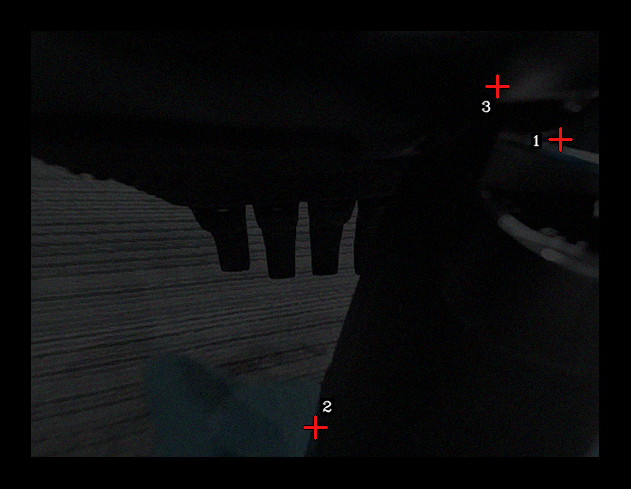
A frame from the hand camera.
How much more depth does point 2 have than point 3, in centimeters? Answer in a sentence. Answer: The front-to-back separation from point 3 back to point 2 is 3.5 centimetres.
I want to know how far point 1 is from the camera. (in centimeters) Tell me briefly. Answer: The image puts point 1 at a depth of 5.5 centimetres.
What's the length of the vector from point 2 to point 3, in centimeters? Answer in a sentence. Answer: The segment joining point 2 and point 3 has a length of 7.9 centimetres.
